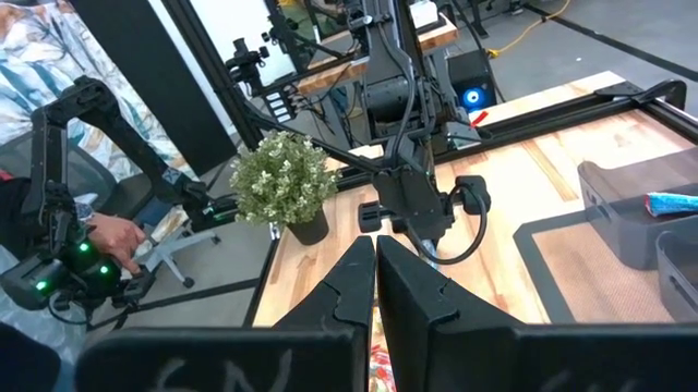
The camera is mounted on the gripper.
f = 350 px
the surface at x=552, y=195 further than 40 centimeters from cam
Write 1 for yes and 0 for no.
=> 1
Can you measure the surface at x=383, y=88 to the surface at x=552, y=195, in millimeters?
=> about 342 millimeters
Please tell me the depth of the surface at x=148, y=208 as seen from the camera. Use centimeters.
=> about 202.3 centimeters
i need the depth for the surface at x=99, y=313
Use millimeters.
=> about 2338 millimeters
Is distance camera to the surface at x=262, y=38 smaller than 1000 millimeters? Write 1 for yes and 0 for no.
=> 0
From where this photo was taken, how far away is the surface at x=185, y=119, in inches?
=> about 128.7 inches
